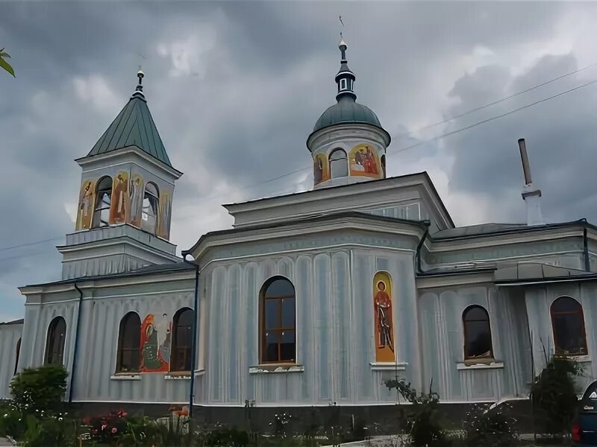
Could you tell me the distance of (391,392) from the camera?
13.1 meters

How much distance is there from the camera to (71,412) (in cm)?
1814

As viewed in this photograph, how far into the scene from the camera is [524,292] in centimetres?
1375

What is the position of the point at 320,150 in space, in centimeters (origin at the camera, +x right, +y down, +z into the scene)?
(83, -276, 2072)

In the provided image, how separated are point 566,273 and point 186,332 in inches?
446

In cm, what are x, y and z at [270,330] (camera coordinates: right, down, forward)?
(-73, 279, 1422)

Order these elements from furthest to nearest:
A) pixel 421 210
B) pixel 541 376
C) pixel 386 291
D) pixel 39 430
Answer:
1. pixel 421 210
2. pixel 386 291
3. pixel 541 376
4. pixel 39 430

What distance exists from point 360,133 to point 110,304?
10980 millimetres

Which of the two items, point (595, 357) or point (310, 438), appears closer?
point (310, 438)

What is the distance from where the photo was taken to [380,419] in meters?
12.7

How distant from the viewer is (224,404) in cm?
1398

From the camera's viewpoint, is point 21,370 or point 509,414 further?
point 21,370

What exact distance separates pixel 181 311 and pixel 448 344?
28.4ft

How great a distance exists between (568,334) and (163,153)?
59.6ft

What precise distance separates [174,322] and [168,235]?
24.4 feet

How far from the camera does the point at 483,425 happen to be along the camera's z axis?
946 cm

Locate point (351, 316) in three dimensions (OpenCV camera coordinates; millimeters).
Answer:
(1292, 2283, 13425)

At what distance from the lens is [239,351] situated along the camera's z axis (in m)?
14.2

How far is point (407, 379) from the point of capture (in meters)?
13.4

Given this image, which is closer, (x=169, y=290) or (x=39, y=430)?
(x=39, y=430)

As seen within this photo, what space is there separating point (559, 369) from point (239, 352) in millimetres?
7537

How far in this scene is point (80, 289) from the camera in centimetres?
2010

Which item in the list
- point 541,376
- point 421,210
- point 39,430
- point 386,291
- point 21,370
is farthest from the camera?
point 21,370
